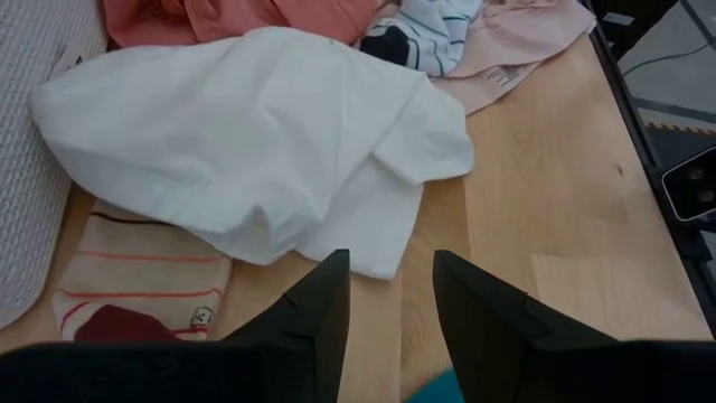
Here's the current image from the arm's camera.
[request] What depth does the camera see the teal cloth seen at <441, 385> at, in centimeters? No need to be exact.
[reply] Roughly 18 cm from the viewpoint.
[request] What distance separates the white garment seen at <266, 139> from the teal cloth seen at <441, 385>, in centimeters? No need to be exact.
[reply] Just about 15 cm.
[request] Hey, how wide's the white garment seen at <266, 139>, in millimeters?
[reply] roughly 195 mm
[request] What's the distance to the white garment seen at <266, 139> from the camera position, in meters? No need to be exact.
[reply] Roughly 0.18 m from the viewpoint.
